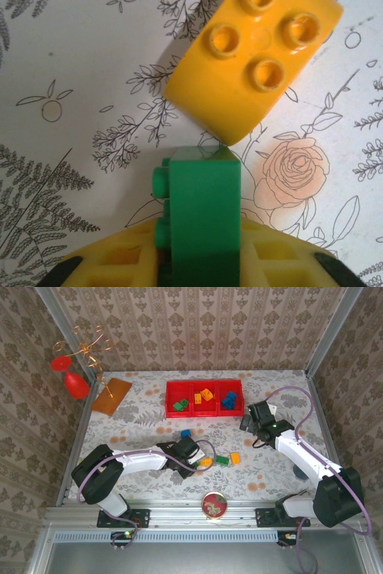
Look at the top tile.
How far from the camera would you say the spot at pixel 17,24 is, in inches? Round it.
3 inches
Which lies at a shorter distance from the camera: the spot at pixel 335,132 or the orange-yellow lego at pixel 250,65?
The orange-yellow lego at pixel 250,65
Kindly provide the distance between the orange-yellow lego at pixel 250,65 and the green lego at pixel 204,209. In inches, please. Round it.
2 inches
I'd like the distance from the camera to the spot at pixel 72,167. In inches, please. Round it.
4 inches
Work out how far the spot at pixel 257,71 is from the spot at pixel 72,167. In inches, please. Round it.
3 inches
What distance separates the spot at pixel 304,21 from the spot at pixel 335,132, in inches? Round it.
2 inches
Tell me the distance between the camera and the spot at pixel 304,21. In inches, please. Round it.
3 inches
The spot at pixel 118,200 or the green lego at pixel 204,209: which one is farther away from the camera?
The spot at pixel 118,200
